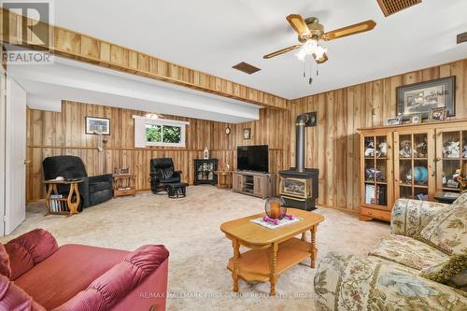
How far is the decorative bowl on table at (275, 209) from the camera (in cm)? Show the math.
Endpoints: (275, 196), (275, 219)
True span ≈ 22.3 cm
Span in pixels = 219 - 196 = 23 px
Focal length ≈ 210 px
Distance = focal length · true span / span in pixels = 210 · 22.3 / 23 = 203.6 cm
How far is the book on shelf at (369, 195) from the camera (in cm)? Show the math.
Endpoints: (369, 184), (369, 204)
True span ≈ 34.2 cm
Span in pixels = 204 - 184 = 20 px
Distance = focal length · true span / span in pixels = 210 · 34.2 / 20 = 359.1 cm
